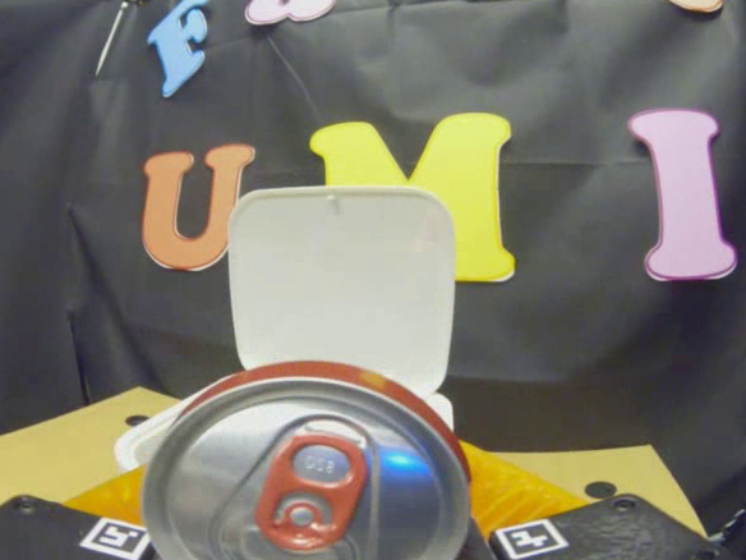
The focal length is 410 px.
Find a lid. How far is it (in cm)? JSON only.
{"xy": [340, 287], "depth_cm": 32.1}
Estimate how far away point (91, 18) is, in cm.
99.6
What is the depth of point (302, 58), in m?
0.768
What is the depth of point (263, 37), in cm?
81.5
